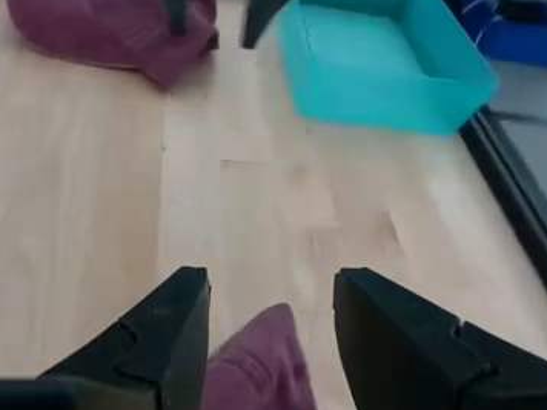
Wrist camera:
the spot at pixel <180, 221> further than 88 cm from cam Nope
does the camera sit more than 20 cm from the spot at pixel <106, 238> Yep
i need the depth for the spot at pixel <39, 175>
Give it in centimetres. About 35.2 cm
